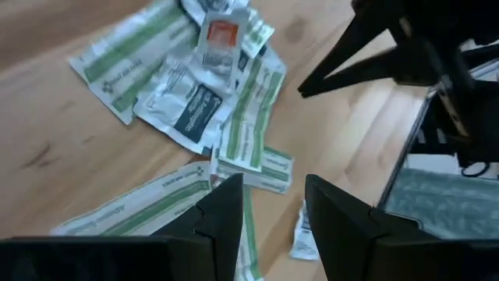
Q: Are my finger tips less than 0.057 m off from the green-and-white strip packet at pixel <117, 65>?
A: No.
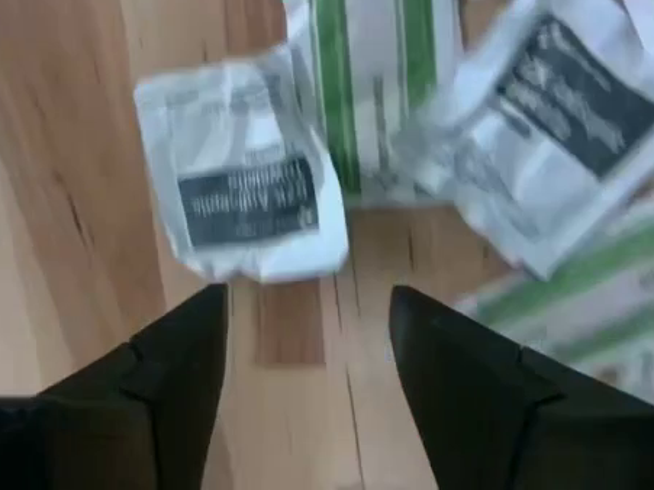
Q: Are my finger tips less than 0.031 m off from the white packet at pixel <537, 141>?
A: No.
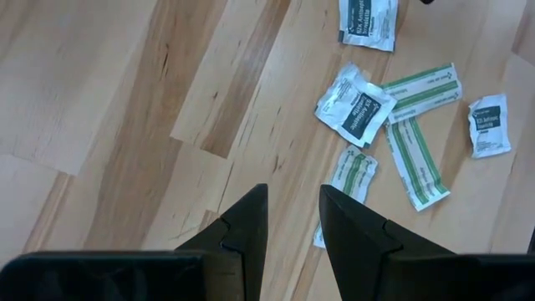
Q: Are my finger tips less than 0.1 m off from the pale green-and-white strip packet at pixel <426, 189>?
A: No.
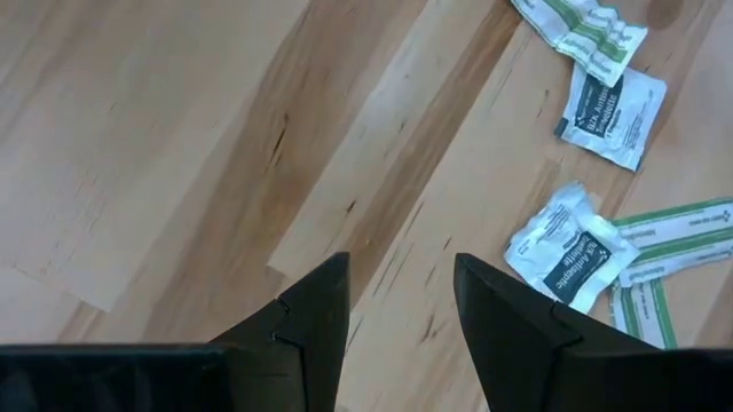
Q: Are my finger tips less than 0.24 m off from the white packet at pixel <568, 253>?
A: Yes.
